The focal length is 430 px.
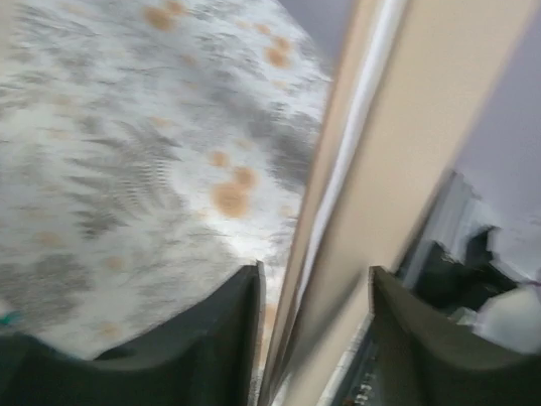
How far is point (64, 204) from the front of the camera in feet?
1.402

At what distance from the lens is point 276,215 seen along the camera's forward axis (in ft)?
1.810

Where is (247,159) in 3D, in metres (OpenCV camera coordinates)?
(-0.028, -0.055, 0.565)

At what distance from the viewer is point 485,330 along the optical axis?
636mm

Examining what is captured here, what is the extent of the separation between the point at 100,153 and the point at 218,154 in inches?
5.32

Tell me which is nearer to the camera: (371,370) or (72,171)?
(72,171)

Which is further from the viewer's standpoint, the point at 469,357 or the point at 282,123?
the point at 282,123

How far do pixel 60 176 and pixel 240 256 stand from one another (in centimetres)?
19.6

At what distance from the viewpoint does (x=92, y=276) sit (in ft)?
1.348

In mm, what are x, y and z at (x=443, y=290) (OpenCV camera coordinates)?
(244, 124, 583)

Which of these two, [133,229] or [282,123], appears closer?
[133,229]

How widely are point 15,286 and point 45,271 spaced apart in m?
0.025

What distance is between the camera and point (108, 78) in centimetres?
51.2

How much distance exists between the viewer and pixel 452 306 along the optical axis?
584mm

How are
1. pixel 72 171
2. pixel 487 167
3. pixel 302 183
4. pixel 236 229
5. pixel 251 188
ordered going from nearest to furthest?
pixel 72 171, pixel 236 229, pixel 251 188, pixel 302 183, pixel 487 167

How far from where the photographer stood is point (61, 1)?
52.6 centimetres

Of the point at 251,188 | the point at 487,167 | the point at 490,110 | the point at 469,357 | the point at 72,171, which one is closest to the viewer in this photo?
the point at 469,357

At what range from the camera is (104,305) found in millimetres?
405

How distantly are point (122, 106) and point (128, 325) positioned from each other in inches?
9.56

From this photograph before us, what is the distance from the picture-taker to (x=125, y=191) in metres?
0.463

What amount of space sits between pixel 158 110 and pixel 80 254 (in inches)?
7.81

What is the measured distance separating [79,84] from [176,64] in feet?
0.423

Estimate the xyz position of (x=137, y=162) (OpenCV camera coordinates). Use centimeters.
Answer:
(-14.1, -4.3, 48.5)
